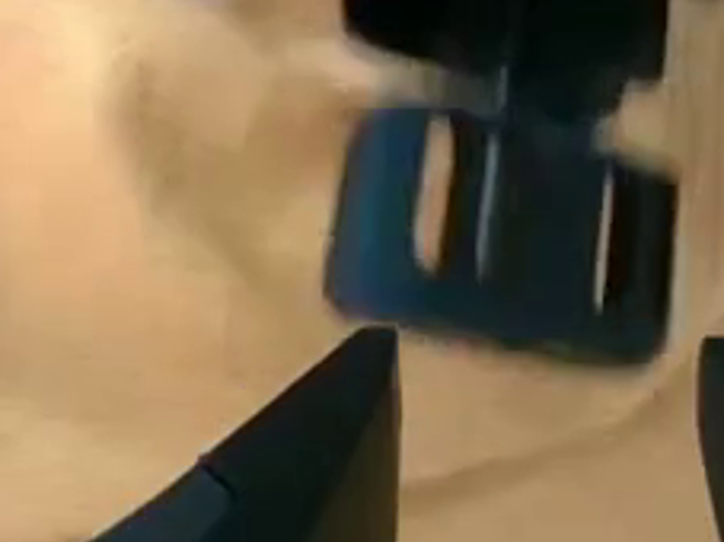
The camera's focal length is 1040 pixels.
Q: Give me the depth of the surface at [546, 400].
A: 22.2 centimeters
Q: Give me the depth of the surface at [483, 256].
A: 13.3 centimeters
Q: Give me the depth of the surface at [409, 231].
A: 13.4 centimeters
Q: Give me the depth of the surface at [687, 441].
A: 21.7 centimeters
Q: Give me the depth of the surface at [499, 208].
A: 13.2 centimeters
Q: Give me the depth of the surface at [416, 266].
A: 13.4 centimeters
